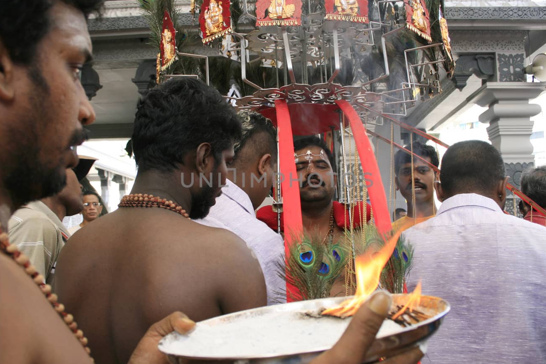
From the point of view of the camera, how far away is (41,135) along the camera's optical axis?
0.80 m

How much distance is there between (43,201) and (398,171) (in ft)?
9.18

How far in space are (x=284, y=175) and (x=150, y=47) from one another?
5.40m

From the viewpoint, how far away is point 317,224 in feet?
10.9

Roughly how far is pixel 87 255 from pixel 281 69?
8.77 ft

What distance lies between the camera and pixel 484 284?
6.59 feet

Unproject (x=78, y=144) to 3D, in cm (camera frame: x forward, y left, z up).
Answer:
(89, 34, 7)

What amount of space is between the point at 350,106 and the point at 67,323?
6.24 feet

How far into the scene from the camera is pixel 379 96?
8.42 ft

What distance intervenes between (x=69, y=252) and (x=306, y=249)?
0.70 metres

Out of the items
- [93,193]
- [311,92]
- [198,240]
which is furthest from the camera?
[93,193]

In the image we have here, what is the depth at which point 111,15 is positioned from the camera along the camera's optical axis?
6.80 metres

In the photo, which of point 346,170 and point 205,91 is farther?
point 346,170

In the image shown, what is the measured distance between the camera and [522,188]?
3476 mm

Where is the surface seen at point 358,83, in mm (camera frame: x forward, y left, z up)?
(2707, -456, 527)

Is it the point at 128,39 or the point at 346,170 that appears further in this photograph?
the point at 128,39

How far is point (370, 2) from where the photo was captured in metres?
2.98

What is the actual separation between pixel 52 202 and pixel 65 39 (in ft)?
8.18

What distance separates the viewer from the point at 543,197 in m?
3.30

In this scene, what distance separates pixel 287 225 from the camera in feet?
6.66

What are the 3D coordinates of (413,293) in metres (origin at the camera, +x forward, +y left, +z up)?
(0.96, -0.26, -0.21)

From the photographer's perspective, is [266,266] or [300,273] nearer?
[300,273]

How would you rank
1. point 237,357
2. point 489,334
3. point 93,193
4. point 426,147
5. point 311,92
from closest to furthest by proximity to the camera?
point 237,357 < point 489,334 < point 311,92 < point 426,147 < point 93,193
